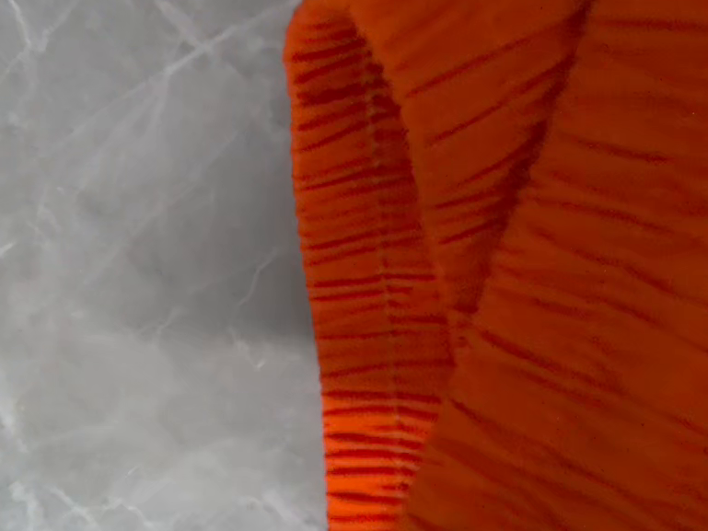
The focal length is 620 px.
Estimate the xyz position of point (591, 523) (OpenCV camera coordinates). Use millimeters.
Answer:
(31, 34, 97)

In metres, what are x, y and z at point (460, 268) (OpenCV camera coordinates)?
(0.016, 0.001, 0.107)

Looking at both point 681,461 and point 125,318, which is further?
point 125,318

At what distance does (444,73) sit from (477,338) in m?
0.038

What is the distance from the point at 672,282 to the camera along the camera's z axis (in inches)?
3.78

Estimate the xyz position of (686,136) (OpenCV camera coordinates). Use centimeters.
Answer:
(4.1, -1.5, 9.6)

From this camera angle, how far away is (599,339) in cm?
9.8

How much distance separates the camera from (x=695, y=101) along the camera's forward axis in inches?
3.78

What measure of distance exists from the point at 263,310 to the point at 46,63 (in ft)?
0.245

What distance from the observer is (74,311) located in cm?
13.6

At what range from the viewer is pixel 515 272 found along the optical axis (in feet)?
0.339

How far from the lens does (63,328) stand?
13.7 centimetres

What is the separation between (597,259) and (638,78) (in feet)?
0.075

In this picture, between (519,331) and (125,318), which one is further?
(125,318)

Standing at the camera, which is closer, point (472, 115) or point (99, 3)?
point (472, 115)

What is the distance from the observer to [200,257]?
134mm

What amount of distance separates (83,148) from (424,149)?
0.080m

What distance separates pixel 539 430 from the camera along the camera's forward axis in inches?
3.92

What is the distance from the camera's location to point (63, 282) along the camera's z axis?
137 mm

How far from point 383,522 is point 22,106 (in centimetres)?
11.8

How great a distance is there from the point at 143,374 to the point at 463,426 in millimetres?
72
